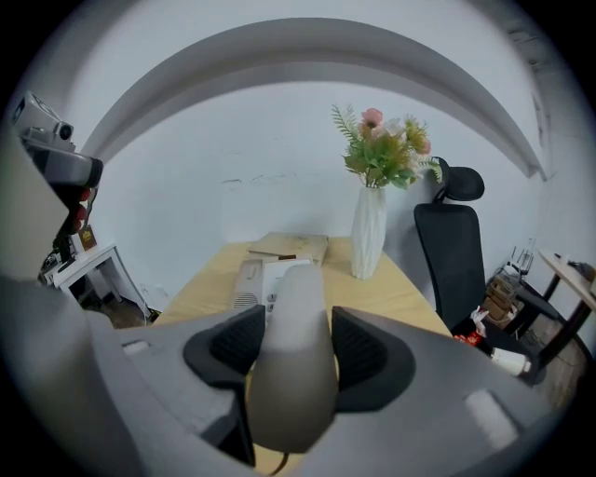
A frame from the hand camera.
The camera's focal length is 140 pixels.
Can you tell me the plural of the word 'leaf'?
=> Leaves
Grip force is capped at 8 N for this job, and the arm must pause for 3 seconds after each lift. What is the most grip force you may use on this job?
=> I may use at most 8 N of grip force.
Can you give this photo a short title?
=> Gripper at a table by a white wall
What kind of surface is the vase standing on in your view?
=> It is standing on a light, wood-coloured tabletop.
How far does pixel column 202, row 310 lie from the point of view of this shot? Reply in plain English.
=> I'd say 26.3 centimeters.
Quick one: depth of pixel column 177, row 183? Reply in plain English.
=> It's roughly 48.4 centimeters from the lens.
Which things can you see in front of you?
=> I can see a vase of flowers, a black office chair, a pale device with a grille, a flat box and a long grey-white object between my gripper's fingers.
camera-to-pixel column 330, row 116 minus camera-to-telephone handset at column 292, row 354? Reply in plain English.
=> Roughly 32.1 centimeters.
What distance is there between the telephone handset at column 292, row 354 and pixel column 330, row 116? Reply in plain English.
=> The distance is about 59.9 centimeters.
